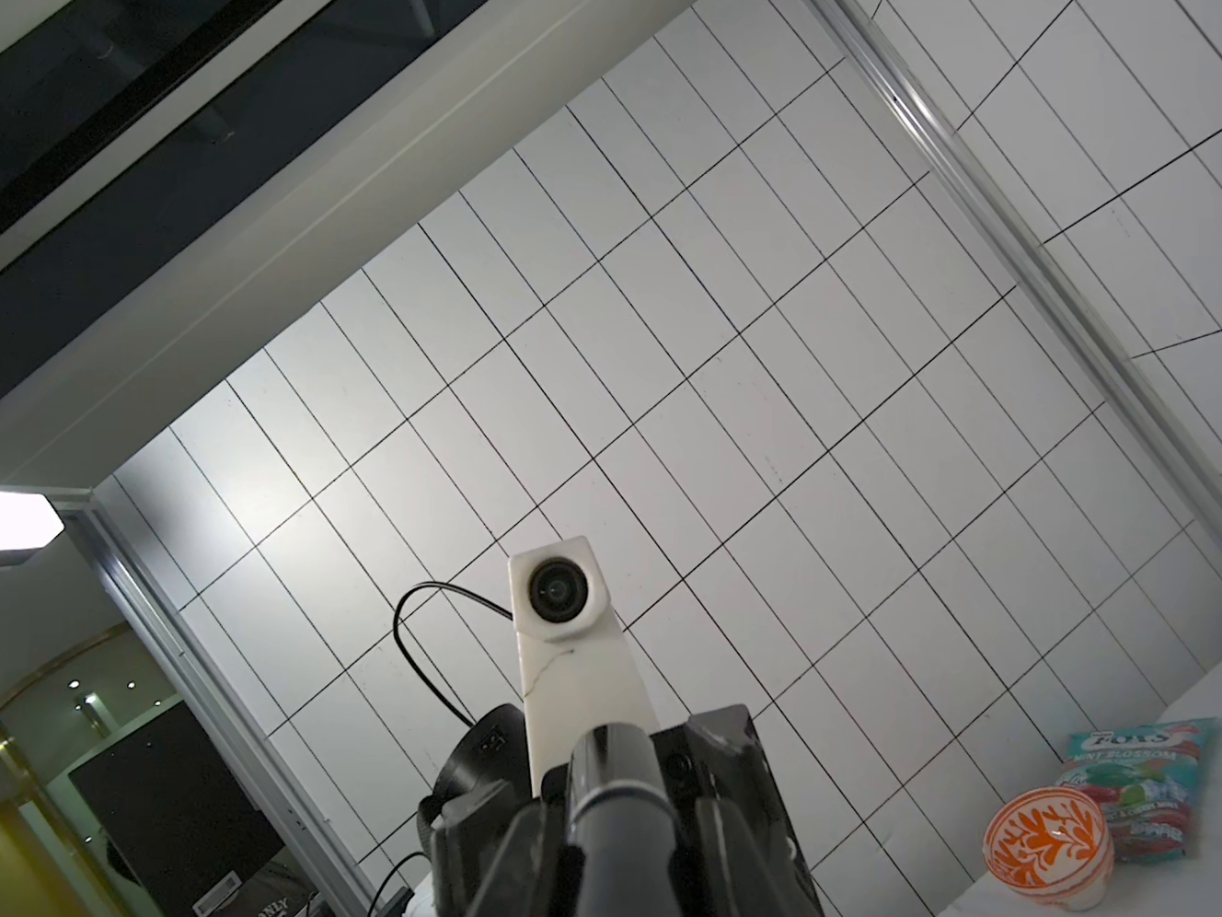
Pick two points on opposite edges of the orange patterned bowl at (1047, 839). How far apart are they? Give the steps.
True size ≈ 11.3 cm
Edges: (987, 864), (1105, 823)
Size in the image = √((1105 - 987)² + (864 - 823)²) = 125 px
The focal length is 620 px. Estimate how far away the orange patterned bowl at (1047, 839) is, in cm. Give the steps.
Depth = focal length · true size / size in the image = 620 · 11.3 / 125 = 56.0 cm
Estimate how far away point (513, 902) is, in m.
0.072
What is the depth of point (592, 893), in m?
0.072
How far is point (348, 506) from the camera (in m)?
0.726
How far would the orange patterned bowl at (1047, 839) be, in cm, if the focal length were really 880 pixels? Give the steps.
Depth = focal length · true size / size in the image = 880 · 11.3 / 125 = 79.6 cm
